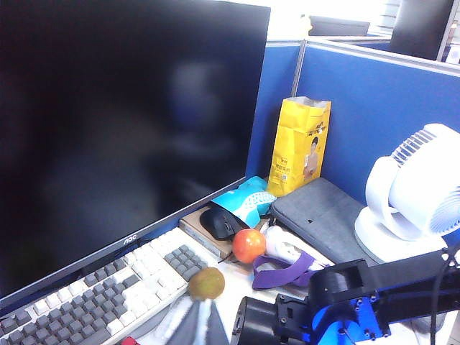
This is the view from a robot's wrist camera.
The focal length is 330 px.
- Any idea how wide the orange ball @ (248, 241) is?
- Just about 7.1 cm.
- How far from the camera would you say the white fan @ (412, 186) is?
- 63.8 cm or so.
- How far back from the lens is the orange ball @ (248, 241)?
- It's about 71.2 cm away.
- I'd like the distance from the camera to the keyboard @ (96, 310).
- Close to 55.5 cm.
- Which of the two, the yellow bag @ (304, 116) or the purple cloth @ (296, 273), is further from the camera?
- The yellow bag is the farther one.
